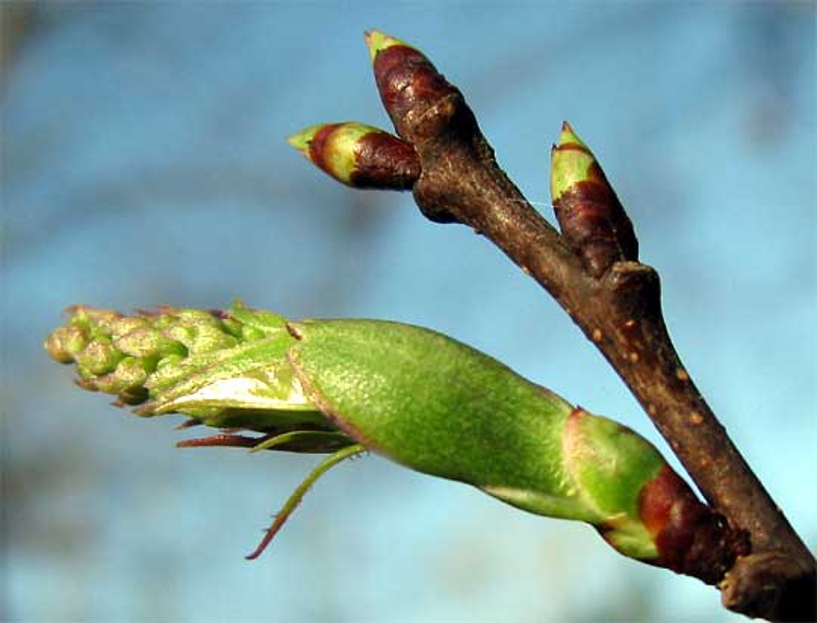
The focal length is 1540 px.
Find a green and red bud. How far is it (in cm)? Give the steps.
Pixel: (403, 415)
Edges: (58, 330), (736, 536)
Apparent size = sqrt((736 - 58)^2 + (536 - 330)^2) = 709 px
Real size: about 3.3 cm
Distance = focal length * real size / apparent size = 1540 * 3.3 / 709 = 7.2 cm
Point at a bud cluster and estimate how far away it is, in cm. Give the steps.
Pixel: (147, 345)
Edges: (53, 357), (280, 324)
Apparent size = sqrt((280 - 53)^2 + (357 - 324)^2) = 229 px
Real size: about 1.1 cm
Distance = focal length * real size / apparent size = 1540 * 1.1 / 229 = 7.4 cm
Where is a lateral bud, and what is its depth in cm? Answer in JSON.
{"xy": [589, 206], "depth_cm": 7.4}
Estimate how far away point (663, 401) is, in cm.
7.1
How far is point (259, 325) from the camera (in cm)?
7.6
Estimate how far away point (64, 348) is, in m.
0.081
